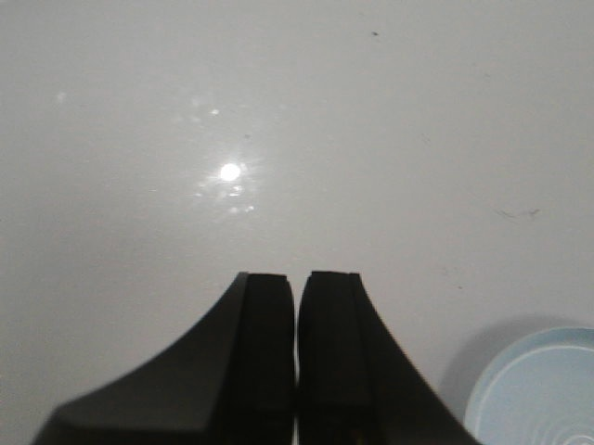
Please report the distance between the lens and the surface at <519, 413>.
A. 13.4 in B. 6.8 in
A. 13.4 in
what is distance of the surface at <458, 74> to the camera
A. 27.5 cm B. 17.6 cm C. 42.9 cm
C. 42.9 cm
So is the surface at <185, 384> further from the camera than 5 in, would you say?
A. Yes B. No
B. No
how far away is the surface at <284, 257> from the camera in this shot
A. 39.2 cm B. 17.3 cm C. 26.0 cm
A. 39.2 cm
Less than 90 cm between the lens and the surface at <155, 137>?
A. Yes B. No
A. Yes
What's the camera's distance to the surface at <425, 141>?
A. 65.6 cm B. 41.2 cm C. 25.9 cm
B. 41.2 cm
